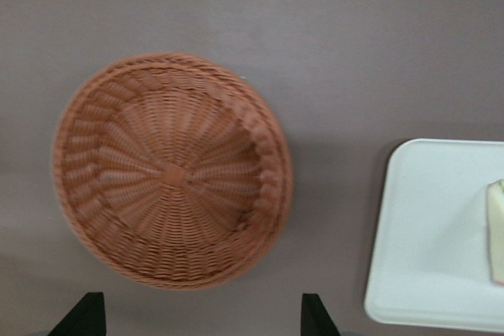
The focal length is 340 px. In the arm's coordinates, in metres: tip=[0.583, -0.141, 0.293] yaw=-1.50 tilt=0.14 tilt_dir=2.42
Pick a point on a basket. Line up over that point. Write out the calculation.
Basket: pixel (172, 168)
Where the gripper would land: (241, 174)
Offset right in the image ≈ -0.091 m
Offset up in the image ≈ 0.007 m
Image right, in the arm's axes = (cos(yaw), sin(yaw)) = (cos(-1.50), sin(-1.50)) = (0.071, -0.997)
Image up, in the arm's axes = (-sin(yaw), cos(yaw)) = (0.997, 0.071)
Move = offset right × image right + offset up × image up = -0.091 × (0.071, -0.997) + 0.007 × (0.997, 0.071) = (0.001, 0.091) m
New position = tip + move = (0.583, -0.141) + (0.001, 0.091) = (0.584, -0.050) m
Length of the move = √(0.001² + 0.091²) = 0.091 m
Lined up before the move (within 0.02 m)? 0.091 ≥ 0.02, so no
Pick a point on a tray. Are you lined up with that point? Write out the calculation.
Tray: pixel (444, 239)
Where the gripper would land: (241, 174)
Offset right in the image ≈ 0.268 m
Offset up in the image ≈ -0.089 m
Image right, in the arm's axes = (cos(yaw), sin(yaw)) = (cos(-1.50), sin(-1.50)) = (0.071, -0.997)
Image up, in the arm's axes = (-sin(yaw), cos(yaw)) = (0.997, 0.071)
Move = offset right × image right + offset up × image up = 0.268 × (0.071, -0.997) + (-0.089) × (0.997, 0.071) = (-0.070, -0.274) m
New position = tip + move = (0.583, -0.141) + (-0.070, -0.274) = (0.513, -0.415) m
Length of the move = √((-0.070)² + (-0.274)²) = 0.283 m
Lined up (within 0.02 m)? 0.283 ≥ 0.02, so no
